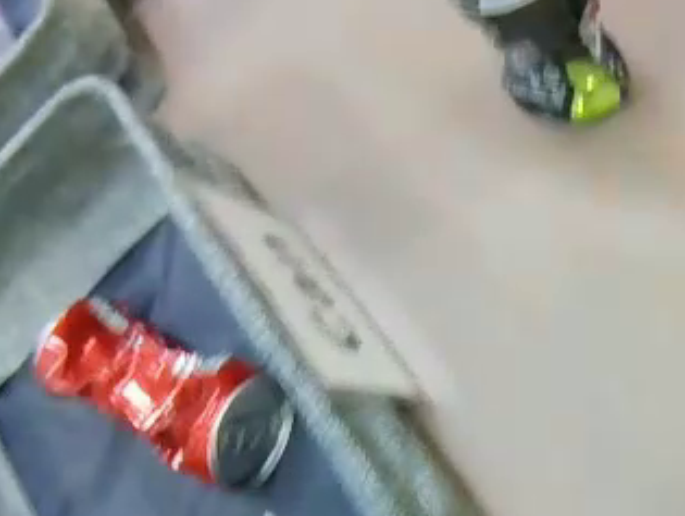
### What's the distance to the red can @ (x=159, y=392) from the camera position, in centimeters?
33.8 cm

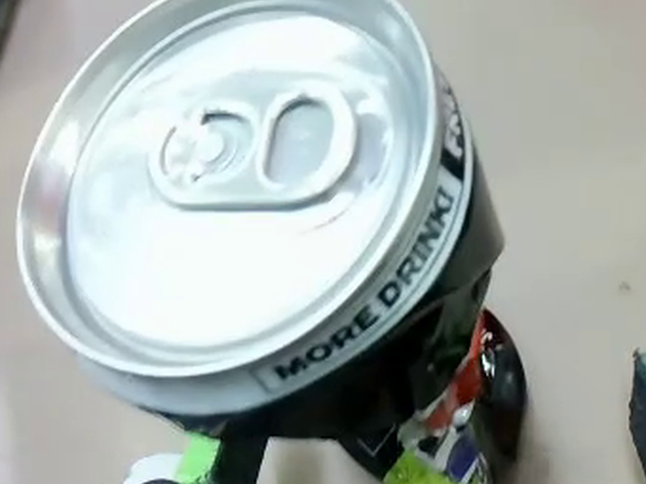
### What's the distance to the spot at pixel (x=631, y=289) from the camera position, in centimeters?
18.4 cm

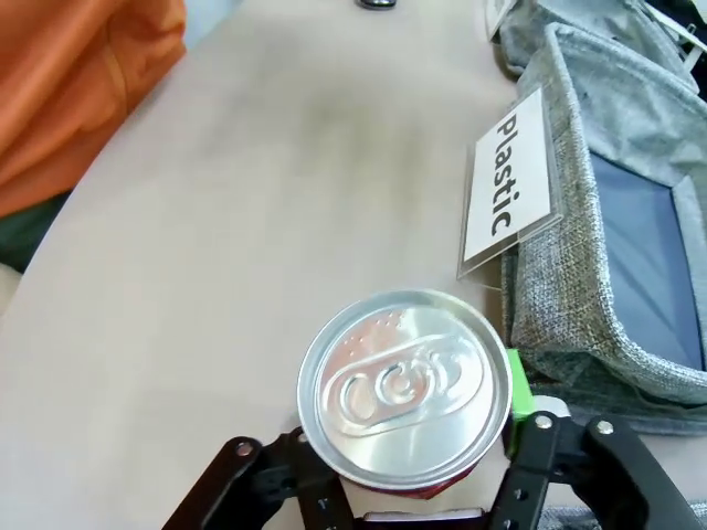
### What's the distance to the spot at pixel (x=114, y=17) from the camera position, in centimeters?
23.4 cm

